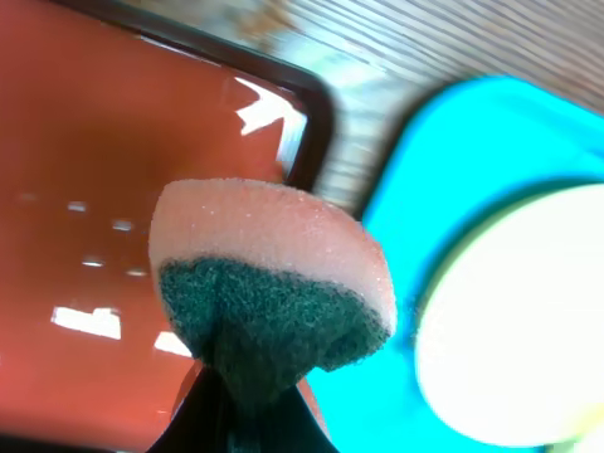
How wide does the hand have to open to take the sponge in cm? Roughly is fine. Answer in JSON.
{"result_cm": 4}
